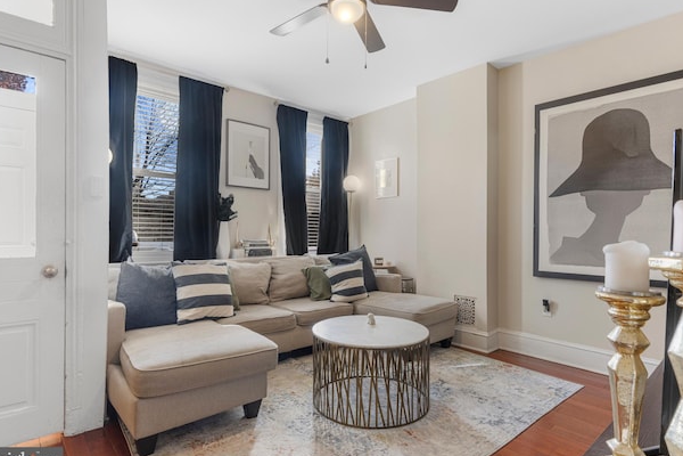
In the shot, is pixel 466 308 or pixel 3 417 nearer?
pixel 3 417

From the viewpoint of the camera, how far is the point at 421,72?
371 centimetres

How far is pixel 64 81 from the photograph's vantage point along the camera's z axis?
2084 millimetres

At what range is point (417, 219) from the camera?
415 cm

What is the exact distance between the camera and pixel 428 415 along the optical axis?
224 cm

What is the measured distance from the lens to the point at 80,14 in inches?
83.3

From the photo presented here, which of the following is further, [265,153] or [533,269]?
[265,153]

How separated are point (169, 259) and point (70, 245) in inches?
65.0

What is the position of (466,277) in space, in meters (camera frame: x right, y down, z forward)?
(1.22, 0.49, 3.62)

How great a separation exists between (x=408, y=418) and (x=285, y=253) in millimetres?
2686

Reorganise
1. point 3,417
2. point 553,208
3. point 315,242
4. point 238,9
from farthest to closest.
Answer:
point 315,242
point 553,208
point 238,9
point 3,417

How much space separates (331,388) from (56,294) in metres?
1.70

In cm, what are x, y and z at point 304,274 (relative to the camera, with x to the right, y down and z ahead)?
(-38, 48, 388)

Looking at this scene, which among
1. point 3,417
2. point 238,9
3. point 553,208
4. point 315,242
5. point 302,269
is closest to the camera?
point 3,417

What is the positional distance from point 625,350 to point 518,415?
6.65ft

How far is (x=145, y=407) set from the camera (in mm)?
1831

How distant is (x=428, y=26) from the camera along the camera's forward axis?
285cm

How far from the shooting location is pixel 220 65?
11.7 ft

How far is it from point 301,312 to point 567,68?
123 inches

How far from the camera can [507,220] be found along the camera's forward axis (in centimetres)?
355

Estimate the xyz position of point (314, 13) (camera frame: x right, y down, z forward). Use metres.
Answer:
(-0.16, -1.32, 2.29)

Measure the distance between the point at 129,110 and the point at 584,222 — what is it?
4.02 meters

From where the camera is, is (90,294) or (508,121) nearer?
(90,294)
